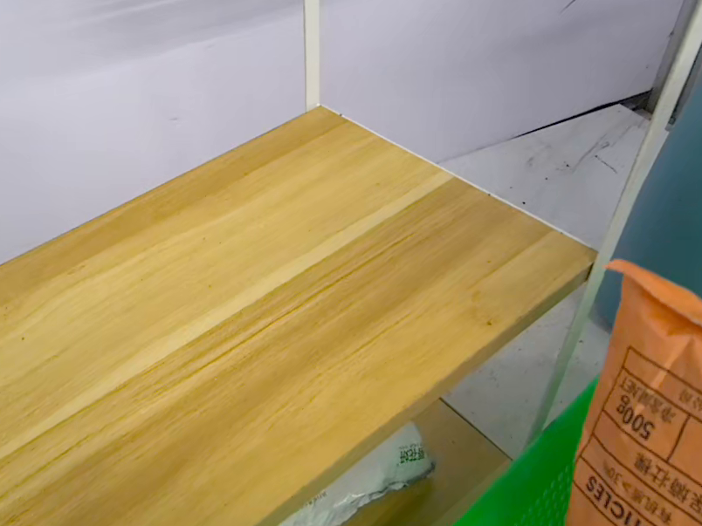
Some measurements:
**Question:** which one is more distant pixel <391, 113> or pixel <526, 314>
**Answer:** pixel <391, 113>

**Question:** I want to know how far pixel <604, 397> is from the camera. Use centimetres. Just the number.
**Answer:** 25.8

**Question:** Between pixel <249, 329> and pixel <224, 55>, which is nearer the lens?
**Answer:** pixel <249, 329>

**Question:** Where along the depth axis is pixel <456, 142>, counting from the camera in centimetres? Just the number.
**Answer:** 73.3

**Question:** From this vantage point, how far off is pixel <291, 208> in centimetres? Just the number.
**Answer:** 32.4

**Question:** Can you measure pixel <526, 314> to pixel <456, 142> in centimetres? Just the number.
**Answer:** 48.6

